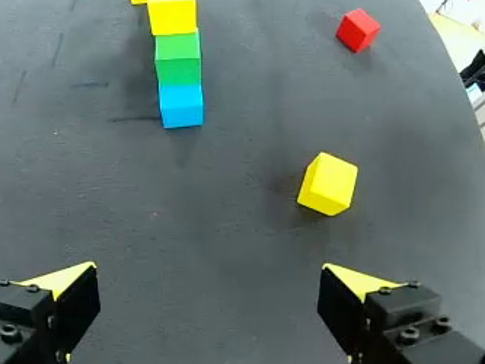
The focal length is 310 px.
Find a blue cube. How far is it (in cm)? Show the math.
Location: (179, 99)
Edges: (160, 106), (203, 106)
Apparent span = 203 - 160 = 43 px
Real span ≈ 3.0 cm
Depth = focal length * real span / apparent span = 310 * 3.0 / 43 = 21.6 cm
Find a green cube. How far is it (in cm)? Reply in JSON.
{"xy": [175, 51], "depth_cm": 19.2}
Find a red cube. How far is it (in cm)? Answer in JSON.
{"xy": [357, 32], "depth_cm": 25.8}
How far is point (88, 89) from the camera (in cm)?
25.2
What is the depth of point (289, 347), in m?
0.176
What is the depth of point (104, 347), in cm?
17.3
